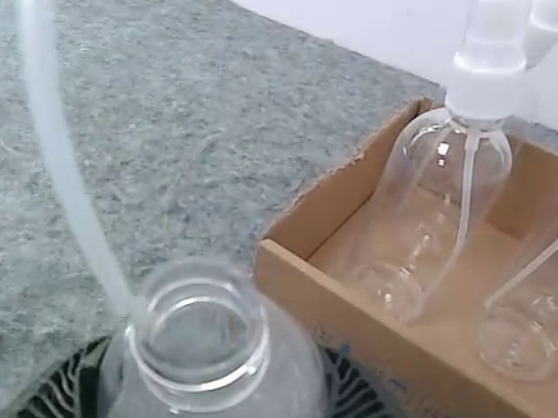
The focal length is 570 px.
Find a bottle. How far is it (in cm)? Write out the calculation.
Position in the image: (446, 171)
Opposite edges: (412, 122), (508, 174)
Size in pixels = sqrt((508 - 412)^2 + (174 - 122)^2) = 109 px
True size ≈ 3.9 cm
Distance = focal length * true size / size in pixels = 570 * 3.9 / 109 = 20.4 cm
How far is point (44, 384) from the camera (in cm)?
11.0
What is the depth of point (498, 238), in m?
0.317
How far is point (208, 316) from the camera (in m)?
0.119
